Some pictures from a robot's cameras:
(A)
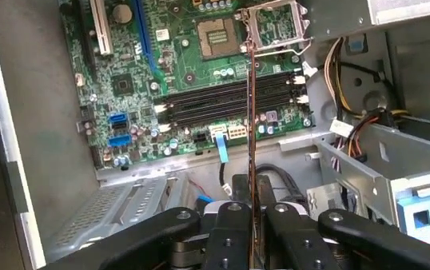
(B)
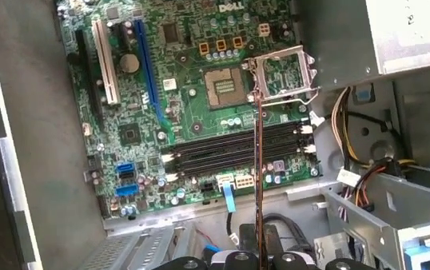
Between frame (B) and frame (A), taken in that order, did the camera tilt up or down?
down
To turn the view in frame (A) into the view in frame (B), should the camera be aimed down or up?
up
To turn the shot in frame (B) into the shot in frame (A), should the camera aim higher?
no
